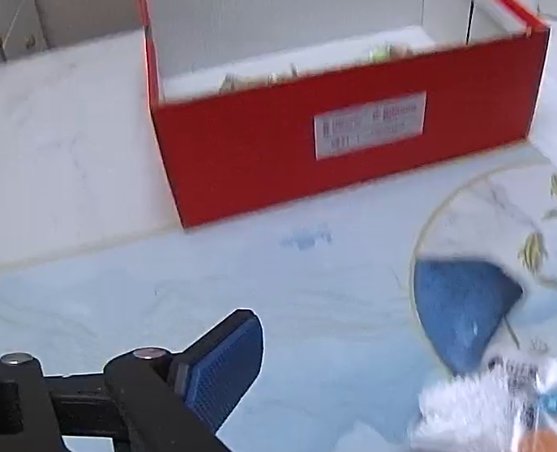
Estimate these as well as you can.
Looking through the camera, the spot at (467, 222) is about 16 in away.
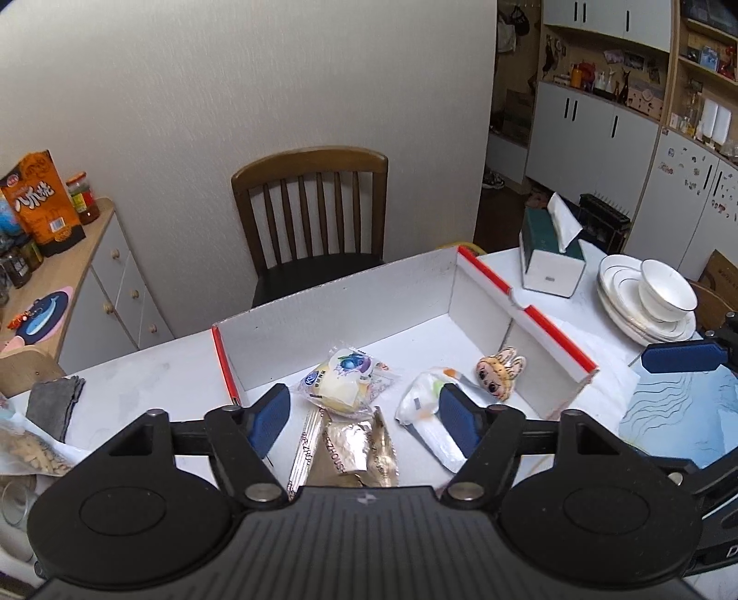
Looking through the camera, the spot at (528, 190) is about 95 in away.
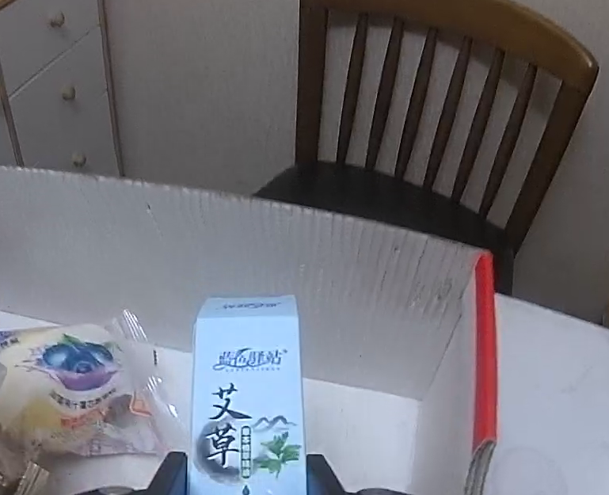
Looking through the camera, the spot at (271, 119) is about 42 in away.
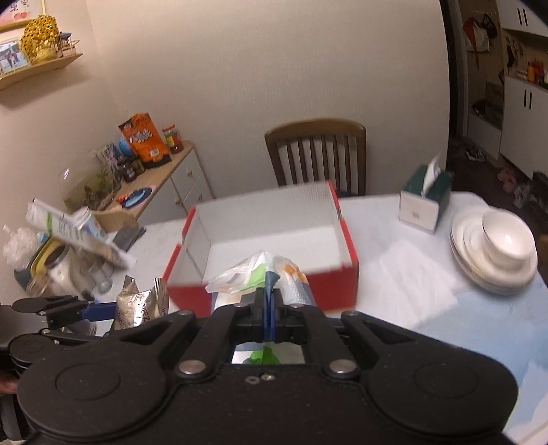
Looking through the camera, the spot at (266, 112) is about 41 in away.
